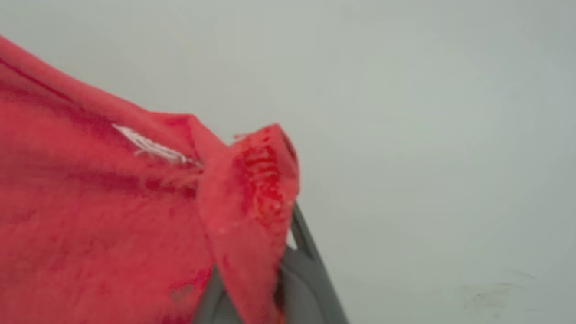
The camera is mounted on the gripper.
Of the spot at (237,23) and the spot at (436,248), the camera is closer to the spot at (237,23).
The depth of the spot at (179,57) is 43.8 centimetres.
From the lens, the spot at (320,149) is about 46.2 centimetres away.
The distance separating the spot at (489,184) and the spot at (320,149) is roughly 20.0 centimetres.
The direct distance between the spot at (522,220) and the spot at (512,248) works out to 4.3 centimetres.
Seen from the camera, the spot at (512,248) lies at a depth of 48.4 centimetres.
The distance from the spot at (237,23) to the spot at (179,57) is 8.0 centimetres.
